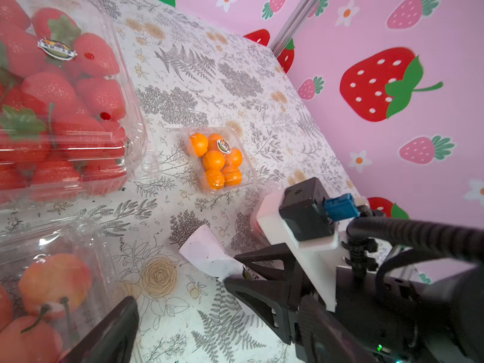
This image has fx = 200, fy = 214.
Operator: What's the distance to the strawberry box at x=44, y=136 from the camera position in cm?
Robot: 15.6 cm
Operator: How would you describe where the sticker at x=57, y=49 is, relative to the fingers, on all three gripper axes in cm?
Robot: 15.0 cm left, 11.0 cm up, 15.7 cm forward
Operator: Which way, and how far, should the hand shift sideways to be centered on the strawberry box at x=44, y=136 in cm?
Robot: 13.6 cm left
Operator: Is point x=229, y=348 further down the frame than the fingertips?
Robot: yes
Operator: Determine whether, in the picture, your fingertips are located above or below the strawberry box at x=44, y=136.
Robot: below
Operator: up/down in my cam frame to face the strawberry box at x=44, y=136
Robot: up
